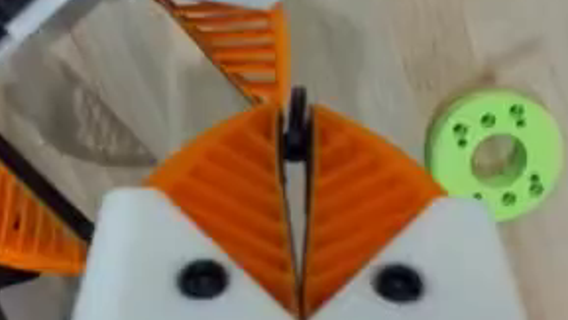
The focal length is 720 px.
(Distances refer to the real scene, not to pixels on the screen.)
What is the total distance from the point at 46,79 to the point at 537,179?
1.073 ft

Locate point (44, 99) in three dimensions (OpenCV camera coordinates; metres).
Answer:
(-0.154, -0.039, 0.460)

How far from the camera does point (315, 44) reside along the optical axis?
46.0 centimetres

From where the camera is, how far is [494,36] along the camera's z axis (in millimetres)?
467

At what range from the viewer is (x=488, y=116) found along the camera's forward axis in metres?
0.472

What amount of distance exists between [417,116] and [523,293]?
0.159 metres

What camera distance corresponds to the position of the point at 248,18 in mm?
279

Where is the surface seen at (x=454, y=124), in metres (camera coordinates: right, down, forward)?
(0.112, -0.023, 0.470)

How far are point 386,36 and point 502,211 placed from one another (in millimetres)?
141

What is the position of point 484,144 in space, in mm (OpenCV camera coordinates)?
(136, -11, 489)

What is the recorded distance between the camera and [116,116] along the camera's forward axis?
46.7cm

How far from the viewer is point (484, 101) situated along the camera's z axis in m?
0.461

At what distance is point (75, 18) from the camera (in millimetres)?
443

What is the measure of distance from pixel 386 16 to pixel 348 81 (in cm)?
4.9

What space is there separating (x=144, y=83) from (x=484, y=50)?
22.3 cm

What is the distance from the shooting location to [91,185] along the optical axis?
481mm

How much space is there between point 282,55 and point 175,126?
0.200m

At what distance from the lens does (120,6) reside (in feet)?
1.453
